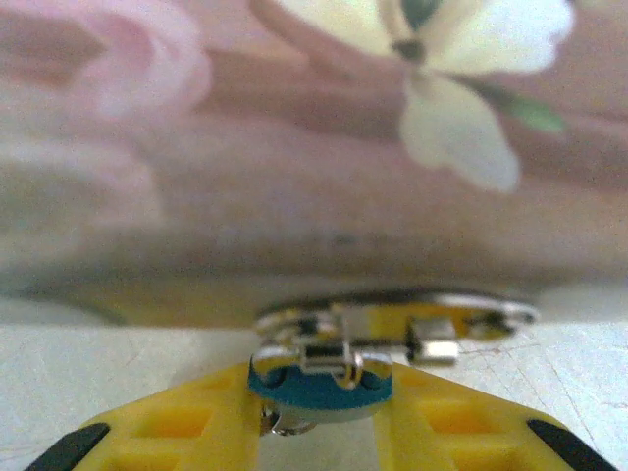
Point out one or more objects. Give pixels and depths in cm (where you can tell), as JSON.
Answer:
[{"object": "padlock", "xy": [321, 390], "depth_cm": 7.0}, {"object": "pink illustrated tin", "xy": [295, 196]}, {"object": "metal hasp", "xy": [432, 329], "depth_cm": 4.8}]

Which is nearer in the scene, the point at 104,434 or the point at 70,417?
the point at 104,434

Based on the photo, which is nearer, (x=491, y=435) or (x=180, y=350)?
(x=491, y=435)

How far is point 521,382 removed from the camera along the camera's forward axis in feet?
0.363

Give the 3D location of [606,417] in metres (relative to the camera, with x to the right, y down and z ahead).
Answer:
(0.087, 0.053, 0.112)

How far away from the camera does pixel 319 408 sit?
0.068 meters

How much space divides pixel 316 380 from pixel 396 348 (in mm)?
23

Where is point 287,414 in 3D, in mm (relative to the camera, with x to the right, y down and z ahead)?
(-4, 35, 75)

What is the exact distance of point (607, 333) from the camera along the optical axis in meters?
0.118

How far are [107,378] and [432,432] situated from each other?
0.258 ft

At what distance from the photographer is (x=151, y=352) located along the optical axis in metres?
0.099

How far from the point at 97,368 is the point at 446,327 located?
0.289ft

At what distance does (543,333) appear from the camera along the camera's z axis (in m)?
0.115

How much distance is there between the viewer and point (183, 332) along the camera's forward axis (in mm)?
101

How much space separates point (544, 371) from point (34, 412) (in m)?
0.137

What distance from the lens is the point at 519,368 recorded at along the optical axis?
11.1cm

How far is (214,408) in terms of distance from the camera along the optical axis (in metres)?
0.070

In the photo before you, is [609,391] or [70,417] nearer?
[70,417]
